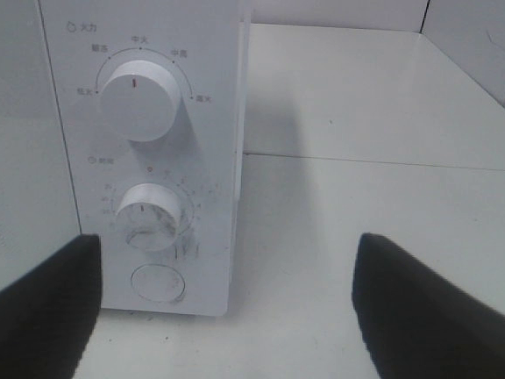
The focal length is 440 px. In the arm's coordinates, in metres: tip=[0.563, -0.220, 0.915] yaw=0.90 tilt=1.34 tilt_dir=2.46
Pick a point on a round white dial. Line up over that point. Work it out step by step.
Round white dial: at (140, 94)
Where the gripper would land: below the picture
Error right in the picture: about -0.040 m
Error up in the picture: about 0.104 m
Picture right, in the arm's axes = (cos(yaw), sin(yaw)) = (cos(0.90), sin(0.90)) = (0.622, 0.783)
Picture up, in the arm's axes = (-sin(yaw), cos(yaw)) = (-0.783, 0.622)
Move = error right * picture right + error up * picture up = -0.040 * (0.622, 0.783) + 0.104 * (-0.783, 0.622) = (-0.106, 0.033) m
Goal = tip + move = (0.563, -0.220) + (-0.106, 0.033) = (0.457, -0.187) m
Length of the move = sqrt((-0.106)^2 + 0.033^2) = 0.111 m
Lined up to begin with (within 0.02 m)? 0.111 >= 0.02, so no
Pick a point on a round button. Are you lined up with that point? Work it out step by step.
Round button: at (156, 282)
Where the gripper would land: below the picture
Error right in the picture: about -0.037 m
Error up in the picture: about 0.112 m
Picture right, in the arm's axes = (cos(yaw), sin(yaw)) = (cos(0.90), sin(0.90)) = (0.622, 0.783)
Picture up, in the arm's axes = (-sin(yaw), cos(yaw)) = (-0.783, 0.622)
Move = error right * picture right + error up * picture up = -0.037 * (0.622, 0.783) + 0.112 * (-0.783, 0.622) = (-0.111, 0.041) m
Goal = tip + move = (0.563, -0.220) + (-0.111, 0.041) = (0.452, -0.179) m
Length of the move = sqrt((-0.111)^2 + 0.041^2) = 0.118 m
Lined up (within 0.02 m)? 0.118 >= 0.02, so no
